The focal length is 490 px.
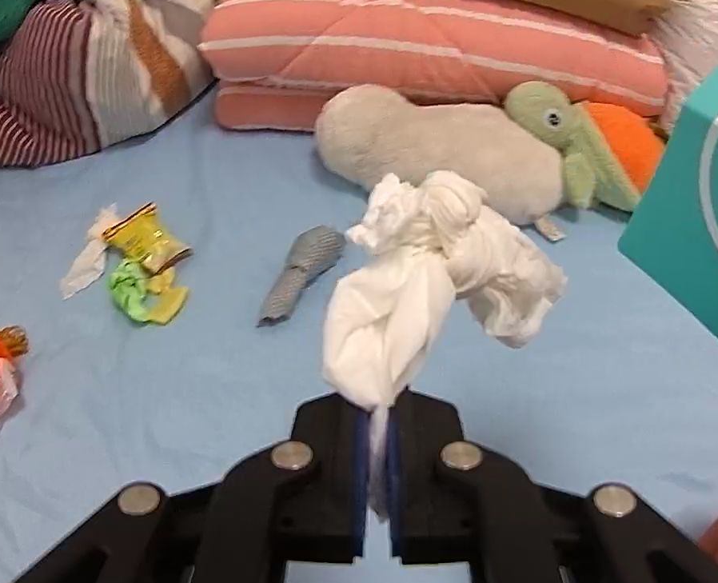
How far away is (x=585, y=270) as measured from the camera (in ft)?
1.583

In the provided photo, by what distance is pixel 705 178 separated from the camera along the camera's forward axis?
0.390 ft

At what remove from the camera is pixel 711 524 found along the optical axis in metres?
0.302

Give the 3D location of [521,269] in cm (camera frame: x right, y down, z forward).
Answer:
(4.5, -0.5, 13.1)

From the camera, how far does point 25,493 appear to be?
0.320 m

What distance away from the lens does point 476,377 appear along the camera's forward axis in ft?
1.334

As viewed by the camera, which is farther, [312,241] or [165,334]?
[312,241]

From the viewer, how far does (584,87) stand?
0.514 meters

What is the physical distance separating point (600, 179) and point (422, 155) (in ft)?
0.696

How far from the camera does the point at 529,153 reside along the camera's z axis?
18.99 inches

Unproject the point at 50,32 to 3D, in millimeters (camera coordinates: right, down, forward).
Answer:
(-394, -310, 462)

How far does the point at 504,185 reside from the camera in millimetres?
474

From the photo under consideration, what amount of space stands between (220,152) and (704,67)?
0.655 metres

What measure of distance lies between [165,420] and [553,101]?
50.7 cm

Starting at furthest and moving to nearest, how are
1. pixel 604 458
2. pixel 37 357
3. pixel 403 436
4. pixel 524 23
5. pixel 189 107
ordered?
pixel 189 107 > pixel 524 23 > pixel 37 357 > pixel 604 458 > pixel 403 436

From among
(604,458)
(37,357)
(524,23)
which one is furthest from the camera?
(524,23)

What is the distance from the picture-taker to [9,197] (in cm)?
56.1

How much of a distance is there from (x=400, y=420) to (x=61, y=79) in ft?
2.063

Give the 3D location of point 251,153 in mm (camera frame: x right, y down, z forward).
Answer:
(-140, -176, 607)

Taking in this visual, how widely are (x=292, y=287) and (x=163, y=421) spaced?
0.166 m

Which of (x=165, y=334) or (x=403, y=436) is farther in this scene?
(x=165, y=334)

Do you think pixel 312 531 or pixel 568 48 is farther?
pixel 568 48
